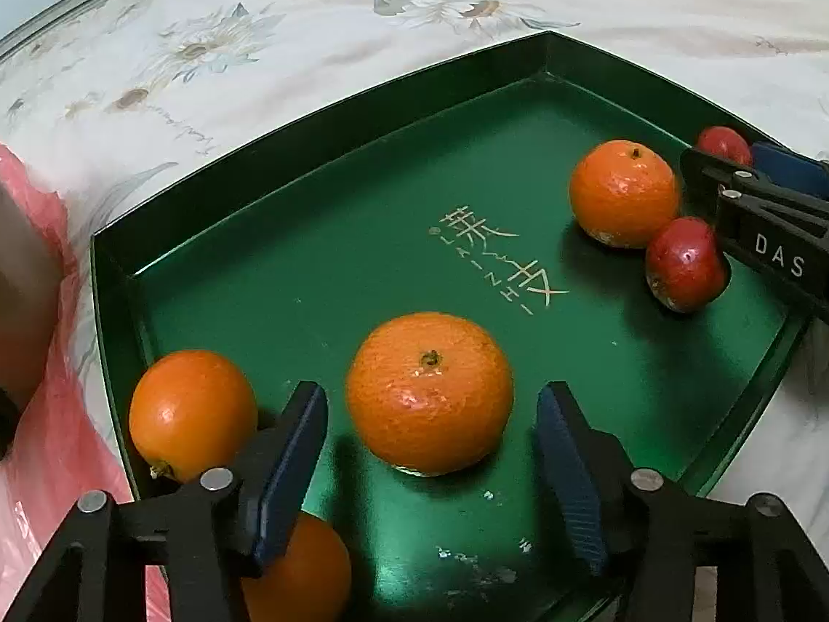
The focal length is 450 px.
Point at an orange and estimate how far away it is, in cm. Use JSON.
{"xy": [427, 381], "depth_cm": 10.2}
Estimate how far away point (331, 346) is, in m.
0.153
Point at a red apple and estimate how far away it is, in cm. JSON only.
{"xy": [686, 269], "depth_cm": 13.2}
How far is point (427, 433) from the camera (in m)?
0.100
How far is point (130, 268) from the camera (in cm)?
18.3
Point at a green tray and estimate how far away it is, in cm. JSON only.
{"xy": [379, 207], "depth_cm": 19.9}
